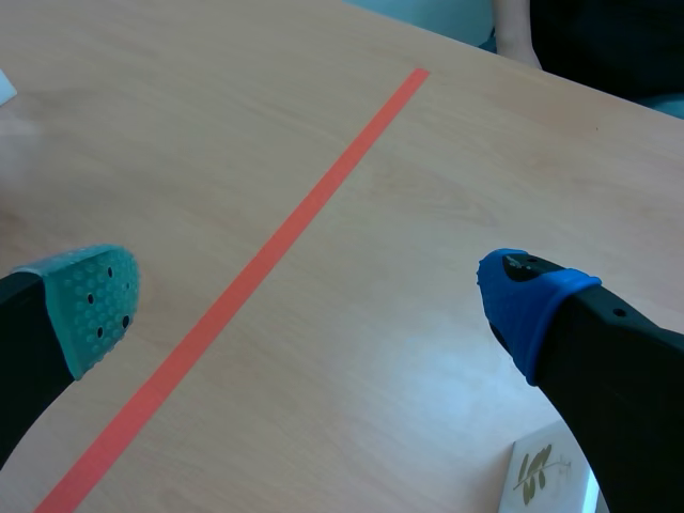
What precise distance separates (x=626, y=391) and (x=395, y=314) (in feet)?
0.923

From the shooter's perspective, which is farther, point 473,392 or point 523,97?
point 523,97

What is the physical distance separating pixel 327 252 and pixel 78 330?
0.953 ft

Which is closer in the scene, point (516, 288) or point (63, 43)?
point (516, 288)

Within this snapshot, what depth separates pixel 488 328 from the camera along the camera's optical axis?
348 mm

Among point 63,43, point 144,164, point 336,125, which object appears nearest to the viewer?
point 144,164

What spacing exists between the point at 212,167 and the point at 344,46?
26.6cm

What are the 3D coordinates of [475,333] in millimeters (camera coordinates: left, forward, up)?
(-104, 344, -66)

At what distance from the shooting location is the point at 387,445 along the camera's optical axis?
11.52 inches

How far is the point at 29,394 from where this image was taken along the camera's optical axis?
0.255 feet

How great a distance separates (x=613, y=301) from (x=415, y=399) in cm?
25.5

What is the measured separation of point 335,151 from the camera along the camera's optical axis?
444 millimetres

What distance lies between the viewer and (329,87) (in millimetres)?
503

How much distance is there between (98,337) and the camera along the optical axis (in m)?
0.093

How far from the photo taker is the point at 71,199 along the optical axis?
384 mm

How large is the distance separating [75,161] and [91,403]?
0.247 m

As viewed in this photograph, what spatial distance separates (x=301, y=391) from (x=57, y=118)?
0.394 meters

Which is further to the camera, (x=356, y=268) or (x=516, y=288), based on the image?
(x=356, y=268)

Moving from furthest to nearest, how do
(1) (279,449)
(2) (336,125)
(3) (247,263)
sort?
(2) (336,125) > (3) (247,263) > (1) (279,449)

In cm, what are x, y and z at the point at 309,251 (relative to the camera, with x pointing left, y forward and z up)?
(3.5, 37.3, 0.2)

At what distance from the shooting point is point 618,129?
0.505 metres

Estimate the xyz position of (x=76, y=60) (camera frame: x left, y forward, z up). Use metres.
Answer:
(0.327, 0.495, 0.233)

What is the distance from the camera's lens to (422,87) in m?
0.519
